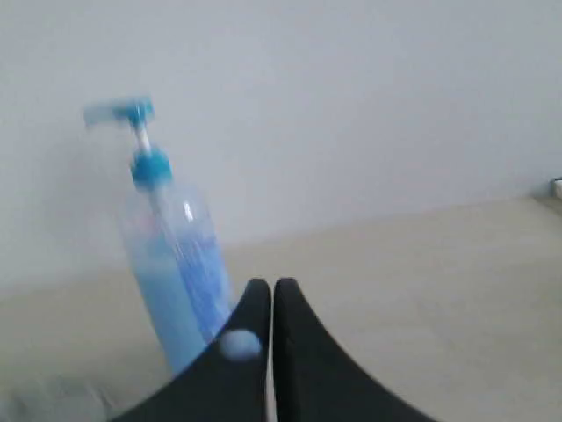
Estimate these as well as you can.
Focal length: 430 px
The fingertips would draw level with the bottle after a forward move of 24.2 centimeters.
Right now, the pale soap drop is 4.0 centimeters from the gripper tips.
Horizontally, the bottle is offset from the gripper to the left.
